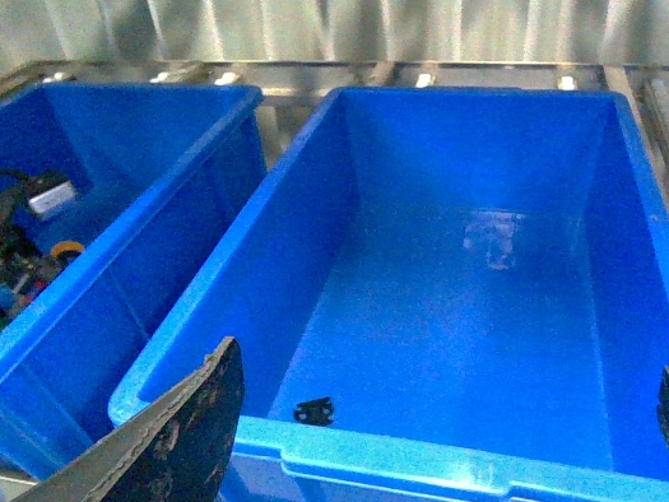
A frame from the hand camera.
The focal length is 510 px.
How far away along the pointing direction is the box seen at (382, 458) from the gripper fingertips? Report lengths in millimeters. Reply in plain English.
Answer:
Roughly 100 mm ahead of the tips.
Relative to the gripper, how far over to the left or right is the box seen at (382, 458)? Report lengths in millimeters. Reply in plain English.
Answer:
Roughly 21 mm to the left.
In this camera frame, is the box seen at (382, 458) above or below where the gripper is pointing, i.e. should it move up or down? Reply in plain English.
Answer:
Move down in the image.
